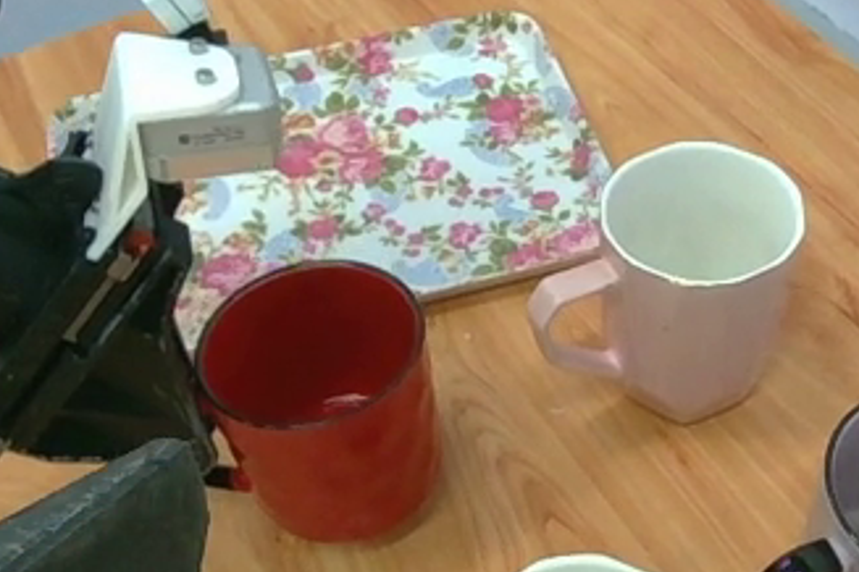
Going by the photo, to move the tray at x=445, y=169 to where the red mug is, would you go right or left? Left.
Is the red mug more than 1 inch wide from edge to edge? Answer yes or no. Yes.
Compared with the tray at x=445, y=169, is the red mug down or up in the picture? Down.
